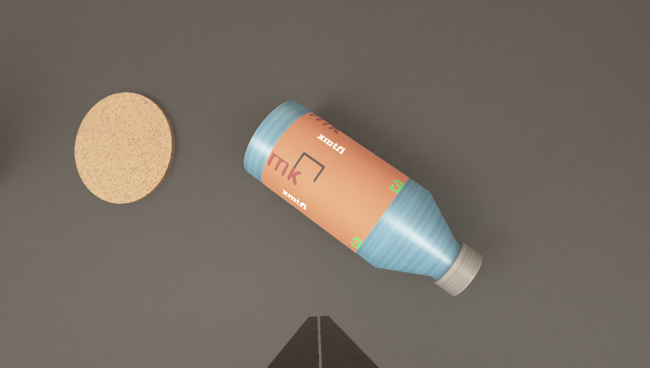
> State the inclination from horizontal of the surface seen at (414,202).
37°
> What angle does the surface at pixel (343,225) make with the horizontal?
36°
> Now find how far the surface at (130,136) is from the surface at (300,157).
7 in
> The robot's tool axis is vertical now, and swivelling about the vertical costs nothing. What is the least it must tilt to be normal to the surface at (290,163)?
10°
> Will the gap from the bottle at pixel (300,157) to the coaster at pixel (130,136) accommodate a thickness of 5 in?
no
